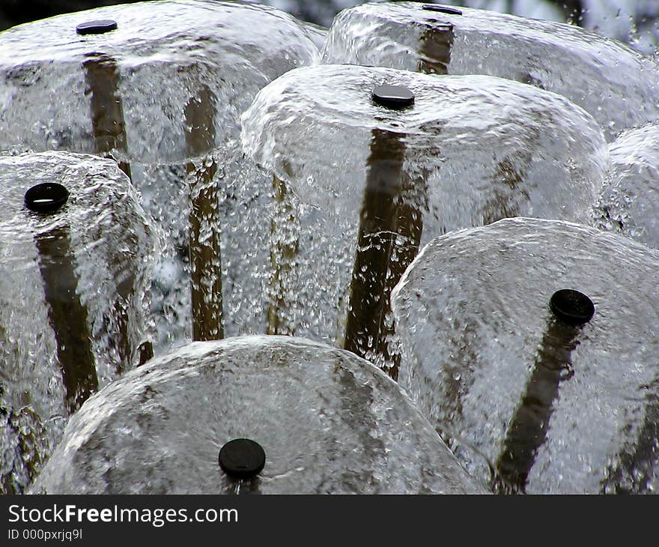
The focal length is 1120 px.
the black circular disc at 571,306 physical width: 0.06 meters.
the fountain pipe at 382,247 depth estimate: 1.78 meters.
depth reading for the dome of water at 265,408: 1.32 meters.
